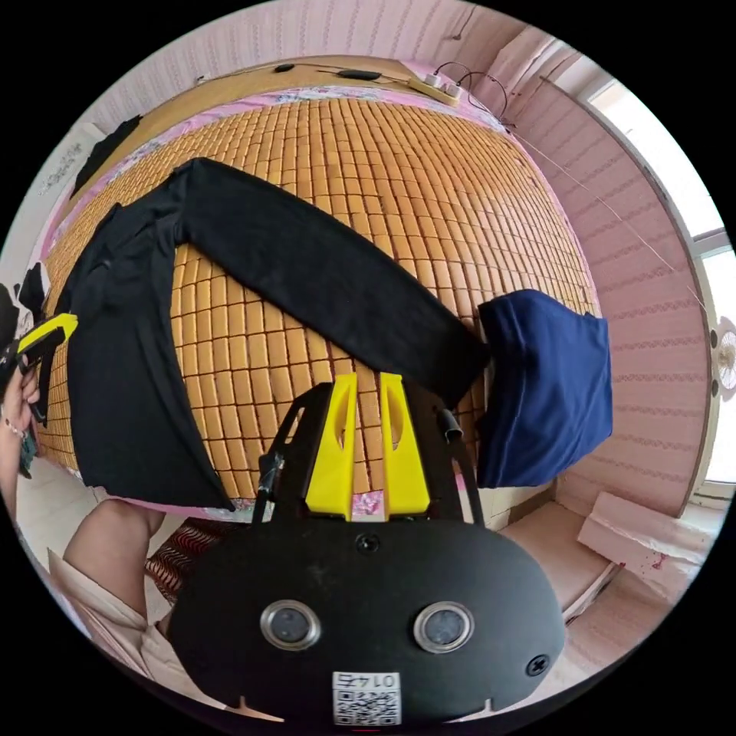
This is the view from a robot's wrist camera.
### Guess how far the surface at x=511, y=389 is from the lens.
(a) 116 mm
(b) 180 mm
(b)

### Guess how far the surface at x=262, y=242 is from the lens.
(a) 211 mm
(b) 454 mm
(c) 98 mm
(a)

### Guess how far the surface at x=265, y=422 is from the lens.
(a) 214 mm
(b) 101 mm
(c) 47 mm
(a)

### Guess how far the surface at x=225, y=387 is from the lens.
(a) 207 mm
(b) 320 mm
(a)

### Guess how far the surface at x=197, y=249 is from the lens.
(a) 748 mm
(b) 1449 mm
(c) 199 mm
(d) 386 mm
(c)

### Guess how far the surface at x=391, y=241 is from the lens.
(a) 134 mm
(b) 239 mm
(b)

